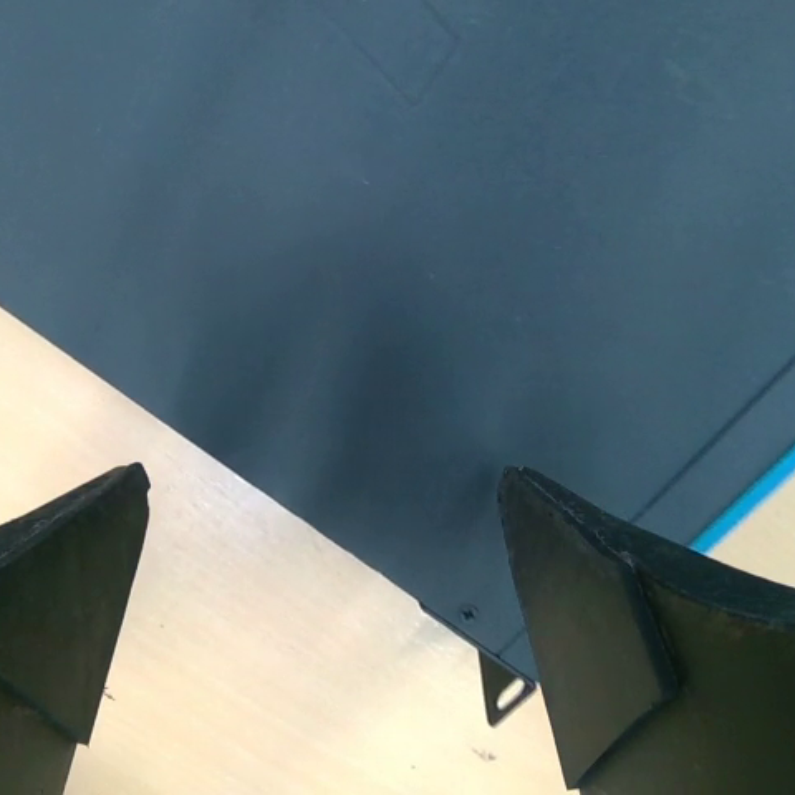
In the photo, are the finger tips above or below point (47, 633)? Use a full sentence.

In the photo, the finger tips are above point (47, 633).

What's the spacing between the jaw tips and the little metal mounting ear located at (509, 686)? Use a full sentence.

The little metal mounting ear located at (509, 686) lies roughly 9.5 centimeters from the fingertips.

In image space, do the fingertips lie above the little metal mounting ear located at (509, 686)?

Yes.

